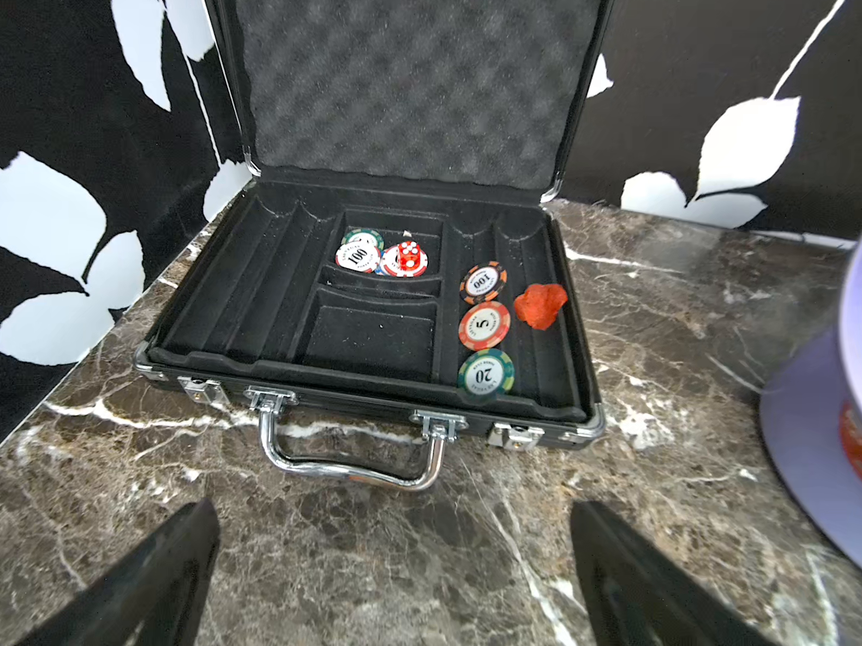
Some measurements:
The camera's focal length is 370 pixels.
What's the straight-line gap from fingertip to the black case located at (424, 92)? 31.2 cm
